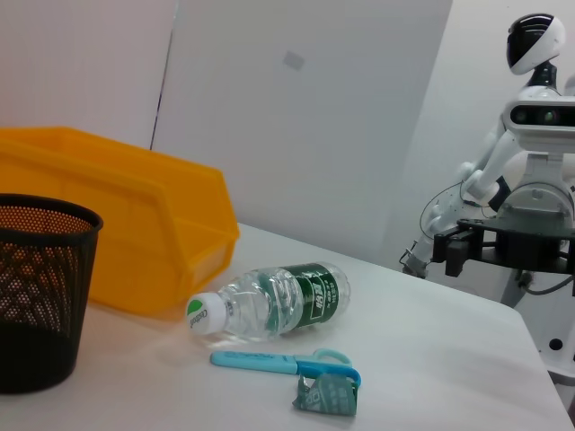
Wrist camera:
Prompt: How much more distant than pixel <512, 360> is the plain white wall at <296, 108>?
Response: by 25.4 cm

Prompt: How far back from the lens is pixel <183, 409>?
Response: 36.1 cm or so.

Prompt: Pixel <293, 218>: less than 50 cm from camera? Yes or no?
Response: No

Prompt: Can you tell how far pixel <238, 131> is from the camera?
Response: Somewhere near 86.1 cm.

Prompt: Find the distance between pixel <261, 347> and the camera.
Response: 47.2 cm, roughly.

